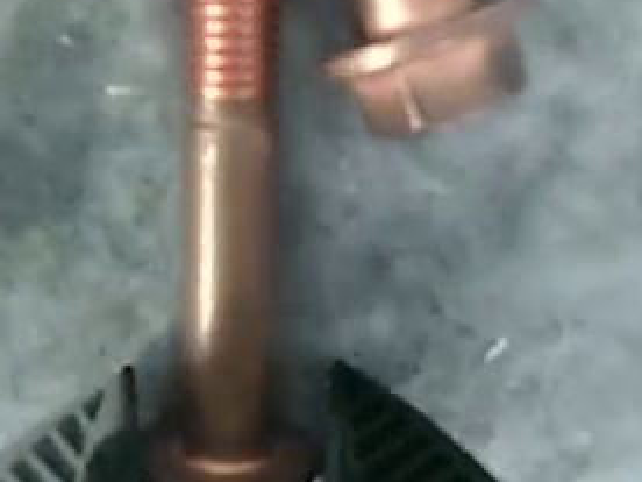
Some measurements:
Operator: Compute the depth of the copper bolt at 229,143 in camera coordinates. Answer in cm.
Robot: 10.3 centimeters.
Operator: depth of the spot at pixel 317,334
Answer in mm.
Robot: 117 millimeters.
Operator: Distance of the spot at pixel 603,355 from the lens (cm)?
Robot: 11.8 centimeters.
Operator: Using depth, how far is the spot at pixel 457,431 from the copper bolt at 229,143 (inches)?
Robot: 1.7 inches.
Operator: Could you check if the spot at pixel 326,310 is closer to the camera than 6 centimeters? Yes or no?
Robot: No.
